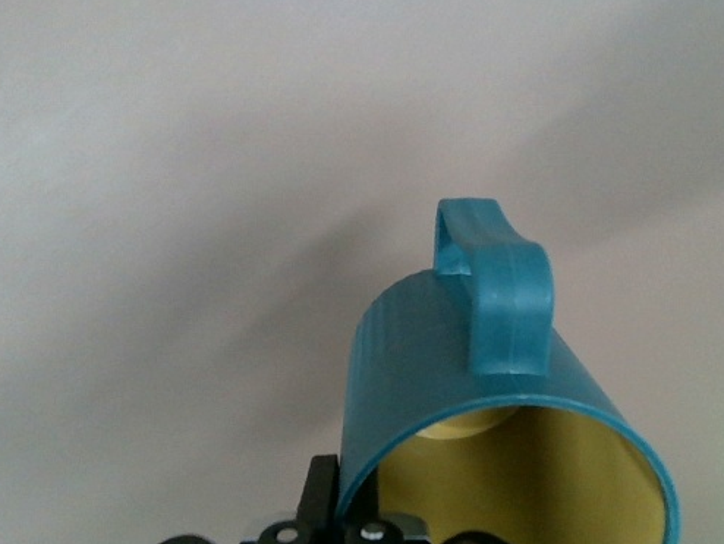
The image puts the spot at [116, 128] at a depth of 30 cm.
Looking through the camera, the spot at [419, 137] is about 30 cm away.
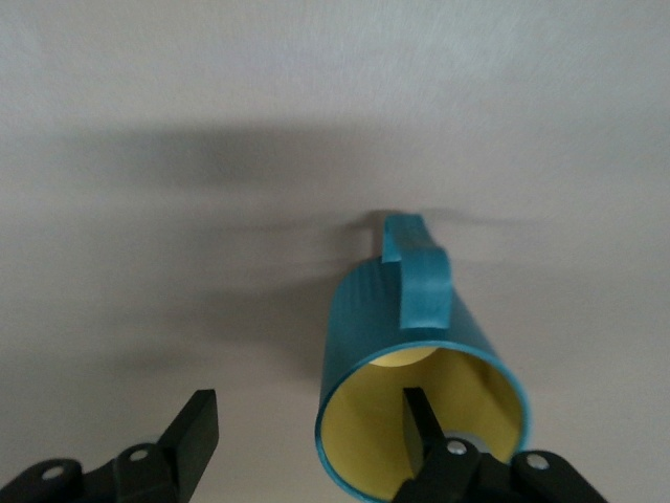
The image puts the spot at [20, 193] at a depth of 22 cm.
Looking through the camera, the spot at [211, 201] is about 22 cm away.
